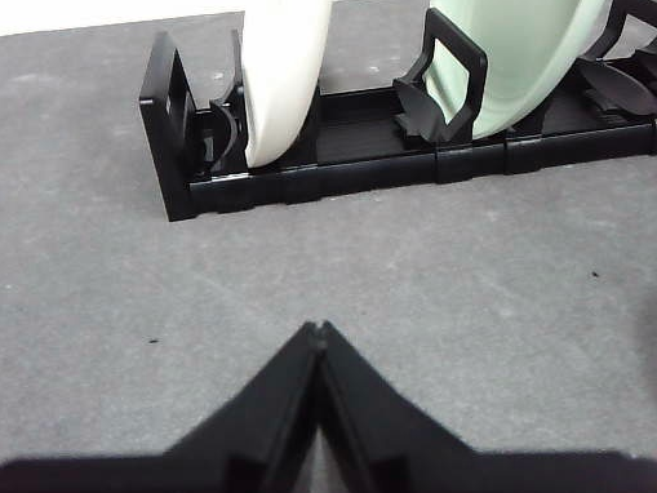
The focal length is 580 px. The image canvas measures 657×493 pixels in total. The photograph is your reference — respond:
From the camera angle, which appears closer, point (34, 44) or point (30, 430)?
point (30, 430)

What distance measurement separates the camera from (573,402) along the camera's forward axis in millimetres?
242

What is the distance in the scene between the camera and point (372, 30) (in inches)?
24.54

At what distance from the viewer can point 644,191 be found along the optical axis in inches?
13.88

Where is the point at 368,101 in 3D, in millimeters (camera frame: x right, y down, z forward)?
(30, -111, 443)

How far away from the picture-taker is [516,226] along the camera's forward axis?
33.4 centimetres

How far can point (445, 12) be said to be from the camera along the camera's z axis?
17.28 inches

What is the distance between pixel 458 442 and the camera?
3.27 inches

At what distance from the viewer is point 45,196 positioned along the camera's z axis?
0.385m

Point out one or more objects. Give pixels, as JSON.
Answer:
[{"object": "rack", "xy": [319, 158]}]

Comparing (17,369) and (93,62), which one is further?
(93,62)

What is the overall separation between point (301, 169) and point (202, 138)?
0.100 m

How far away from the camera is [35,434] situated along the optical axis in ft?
0.793

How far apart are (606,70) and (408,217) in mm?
212

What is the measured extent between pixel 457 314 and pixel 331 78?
1.033 ft

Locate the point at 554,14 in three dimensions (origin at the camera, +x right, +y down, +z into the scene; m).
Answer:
(0.127, -0.130, 0.328)

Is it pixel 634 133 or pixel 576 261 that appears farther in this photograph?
pixel 634 133

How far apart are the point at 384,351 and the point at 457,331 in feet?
0.120
